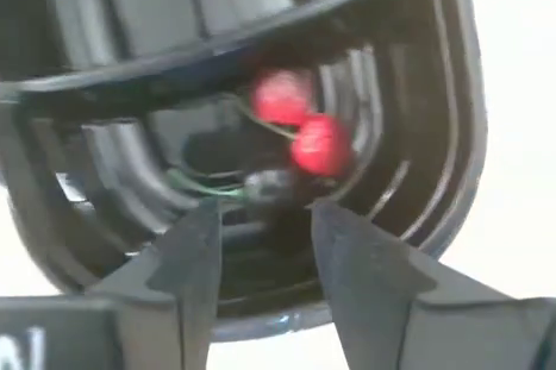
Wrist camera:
> Give the up/down error between the gripper's forward axis and the red berry located at (320,149), measured in the wrist camera view. Use metres. Tell me briefly.
Approximately 0.012 m up.
> Quick check: fingertips to the red berry located at (320,149), along the approach axis, how far, in metres? Tell me briefly.
Roughly 0.028 m.
> sideways move needed to align with the red berry located at (320,149), in metres? Answer in a sentence.
It's 0.018 m right.
